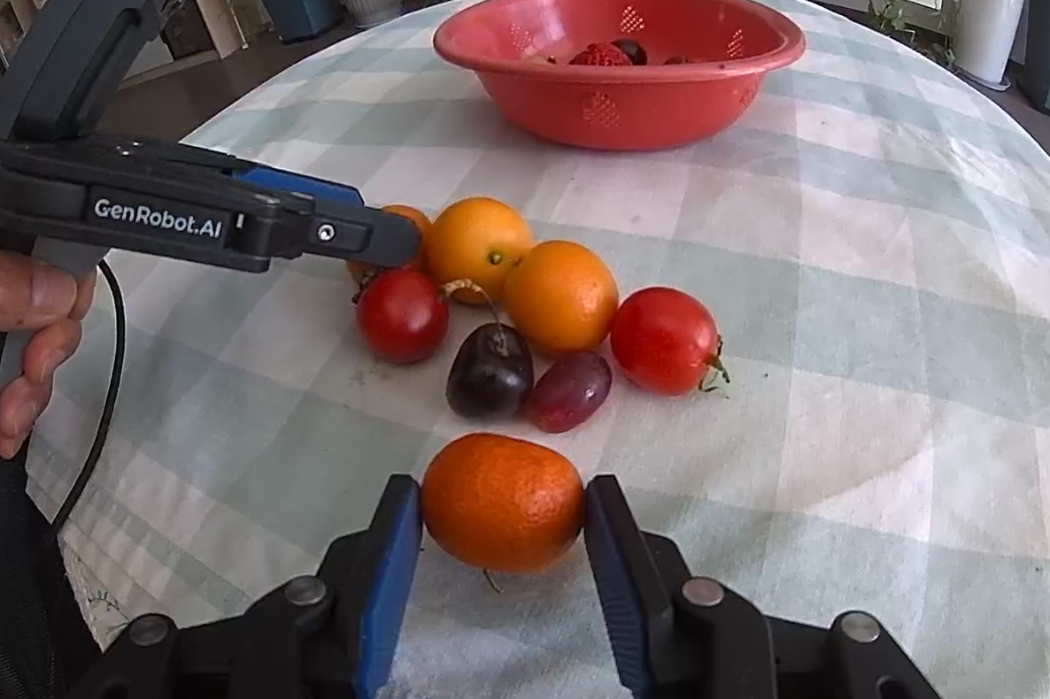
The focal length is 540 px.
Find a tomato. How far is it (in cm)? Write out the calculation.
Position in the image: (663, 332)
Endpoints: (648, 287), (681, 394)
Size in pixels = sqrt((681 - 648)^2 + (394 - 287)^2) = 112 px
True size: about 3.3 cm
Distance from the camera = focal length * true size / size in pixels = 540 * 3.3 / 112 = 15.9 cm
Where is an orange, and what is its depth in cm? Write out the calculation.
Position in the image: (500, 503)
Endpoints: (422, 487), (581, 521)
Size in pixels = sqrt((581 - 422)^2 + (521 - 487)^2) = 163 px
True size: about 3.6 cm
Distance from the camera = focal length * true size / size in pixels = 540 * 3.6 / 163 = 11.9 cm
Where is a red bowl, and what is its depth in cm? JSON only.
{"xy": [731, 40], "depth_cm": 26.8}
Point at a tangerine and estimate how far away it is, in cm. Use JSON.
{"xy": [476, 240], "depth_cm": 17.9}
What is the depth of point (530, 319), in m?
0.164
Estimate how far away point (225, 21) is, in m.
2.371
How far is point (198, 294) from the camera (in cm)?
24.1
